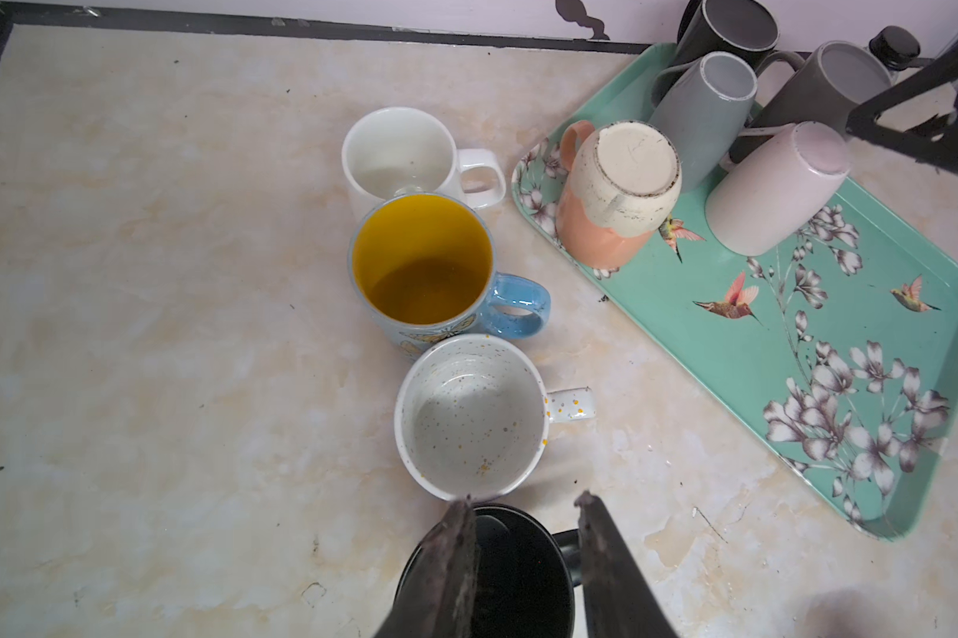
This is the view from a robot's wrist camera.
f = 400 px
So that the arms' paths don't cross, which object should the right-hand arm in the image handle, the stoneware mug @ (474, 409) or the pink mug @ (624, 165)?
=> The pink mug.
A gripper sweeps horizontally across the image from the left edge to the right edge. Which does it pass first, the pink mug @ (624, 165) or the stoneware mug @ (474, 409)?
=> The stoneware mug.
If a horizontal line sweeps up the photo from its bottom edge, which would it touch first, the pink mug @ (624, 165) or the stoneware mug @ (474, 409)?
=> The stoneware mug.
